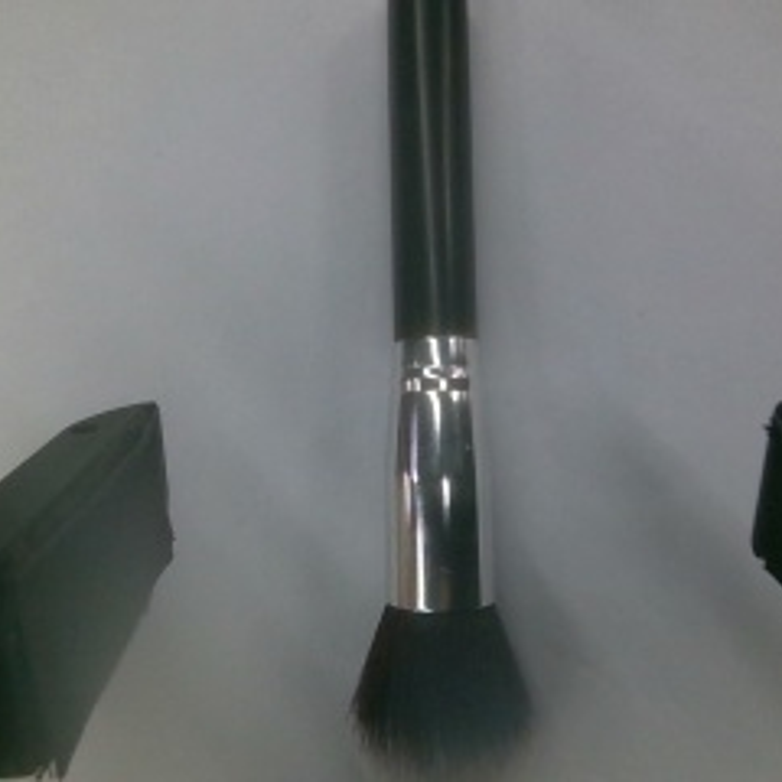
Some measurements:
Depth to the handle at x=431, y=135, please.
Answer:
13.7 cm
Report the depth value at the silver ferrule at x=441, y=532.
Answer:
13.1 cm
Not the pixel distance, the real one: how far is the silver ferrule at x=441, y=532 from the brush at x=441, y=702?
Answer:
2.9 cm
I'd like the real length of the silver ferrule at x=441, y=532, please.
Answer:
5.0 cm
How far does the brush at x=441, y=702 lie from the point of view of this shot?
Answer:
12.2 cm
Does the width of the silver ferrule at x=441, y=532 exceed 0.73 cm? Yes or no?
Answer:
yes
